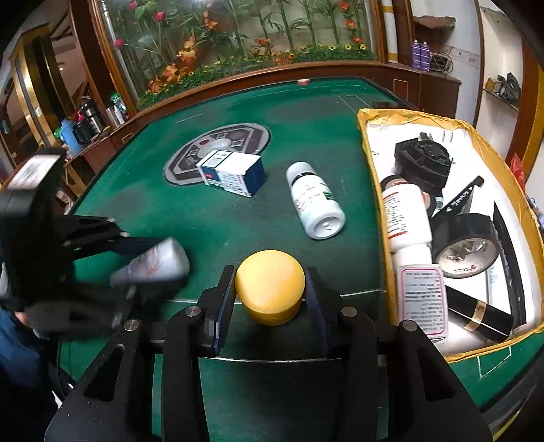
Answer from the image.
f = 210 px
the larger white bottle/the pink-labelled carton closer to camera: The pink-labelled carton.
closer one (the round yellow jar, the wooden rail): The round yellow jar.
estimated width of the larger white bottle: 1.3 inches.
